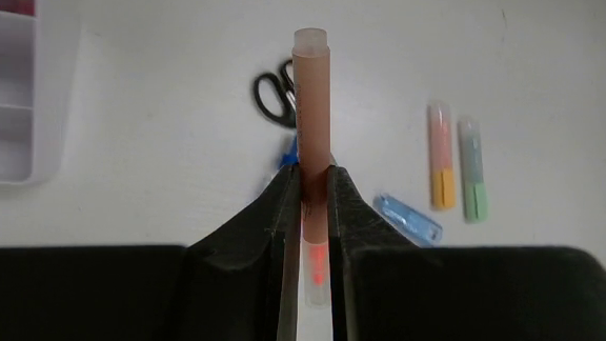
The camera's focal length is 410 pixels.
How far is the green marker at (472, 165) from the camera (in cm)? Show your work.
Real span: about 12.0 cm
Edge pixels: (468, 117), (477, 221)
Apparent span = sqrt((477 - 468)^2 + (221 - 117)^2) = 104 px
Depth = focal length * real span / apparent span = 410 * 12.0 / 104 = 47.3 cm
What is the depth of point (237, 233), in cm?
8.5
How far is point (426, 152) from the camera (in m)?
0.464
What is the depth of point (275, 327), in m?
0.064
